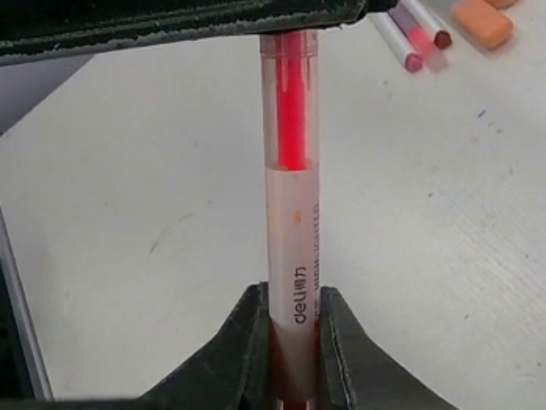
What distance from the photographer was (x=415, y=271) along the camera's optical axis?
0.358 m

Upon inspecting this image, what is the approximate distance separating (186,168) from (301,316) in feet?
1.260

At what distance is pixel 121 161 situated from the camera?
1.733ft

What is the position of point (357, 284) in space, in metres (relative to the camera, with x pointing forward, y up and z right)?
(0.372, -0.048, 0.051)

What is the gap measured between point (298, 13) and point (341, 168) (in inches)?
13.04

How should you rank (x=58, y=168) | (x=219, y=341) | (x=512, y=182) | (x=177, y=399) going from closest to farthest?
(x=177, y=399) → (x=219, y=341) → (x=512, y=182) → (x=58, y=168)

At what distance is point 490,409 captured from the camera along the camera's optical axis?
0.994ft

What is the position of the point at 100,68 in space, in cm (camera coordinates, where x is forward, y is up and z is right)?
(61.3, 13.5, -16.9)

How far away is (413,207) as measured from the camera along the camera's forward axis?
14.88 inches

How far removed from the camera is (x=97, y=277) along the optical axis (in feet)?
1.560

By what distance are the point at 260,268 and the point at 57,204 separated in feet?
0.743

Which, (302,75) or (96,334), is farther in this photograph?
(96,334)

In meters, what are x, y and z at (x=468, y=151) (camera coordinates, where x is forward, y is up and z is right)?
(0.379, 0.034, 0.122)

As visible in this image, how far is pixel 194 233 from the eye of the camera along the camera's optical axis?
45.1cm

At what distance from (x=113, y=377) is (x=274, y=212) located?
1.160 ft

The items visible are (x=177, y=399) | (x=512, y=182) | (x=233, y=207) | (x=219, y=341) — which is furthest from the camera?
(x=233, y=207)

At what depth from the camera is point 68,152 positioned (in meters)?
0.570

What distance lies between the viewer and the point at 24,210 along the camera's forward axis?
1.831 ft

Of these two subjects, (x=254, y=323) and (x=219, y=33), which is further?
(x=254, y=323)

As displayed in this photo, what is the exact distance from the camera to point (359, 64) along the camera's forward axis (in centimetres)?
45.7

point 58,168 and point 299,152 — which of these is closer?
point 299,152

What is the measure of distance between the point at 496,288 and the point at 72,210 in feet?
1.162

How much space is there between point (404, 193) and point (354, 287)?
2.67 inches
